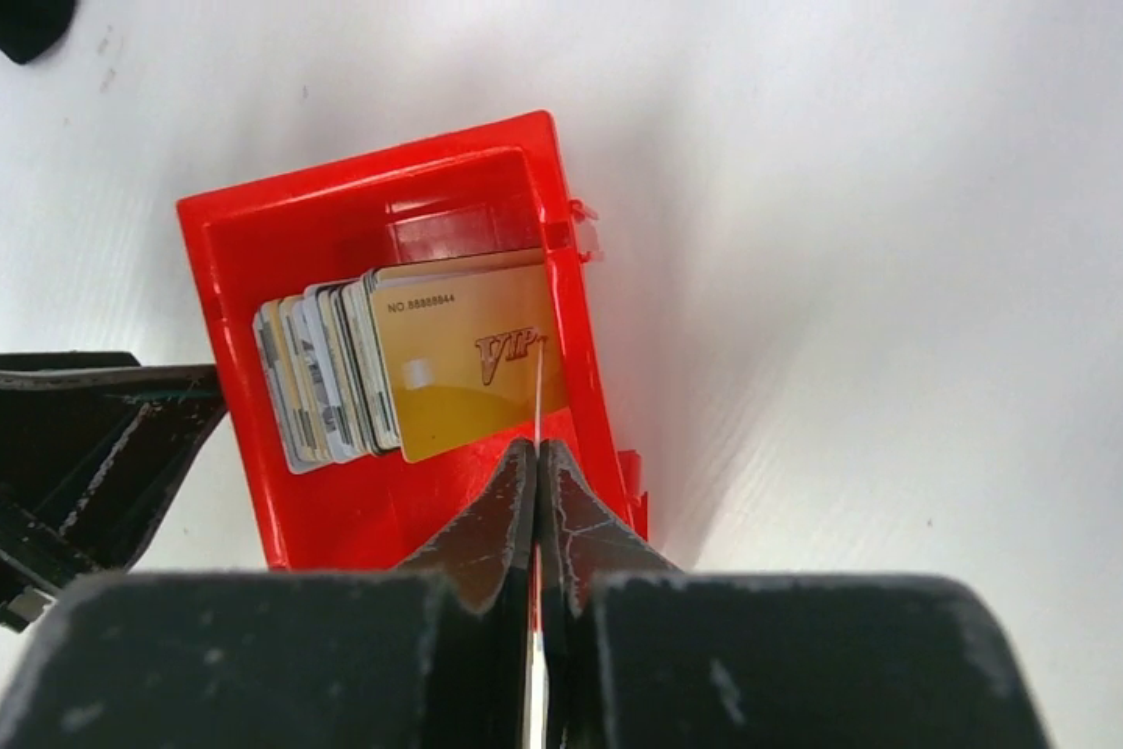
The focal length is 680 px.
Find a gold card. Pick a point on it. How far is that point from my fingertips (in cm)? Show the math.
Where the fingertips would meet: at (536, 453), depth ≈ 15.0 cm
Gold card: at (467, 326), depth ≈ 20.9 cm
Ahead = object depth − fingertip depth = 20.9 − 15.0 = 5.9 cm
Right of the fingertips ≈ -2.2 cm
Down from the fingertips ≈ -3.2 cm
Total distance = √(ahead² + right² + down²) = √(5.9² + (-2.2)² + (-3.2)²) = 7.1 cm
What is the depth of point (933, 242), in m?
0.24
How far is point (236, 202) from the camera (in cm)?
20.2
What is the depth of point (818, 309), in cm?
25.3
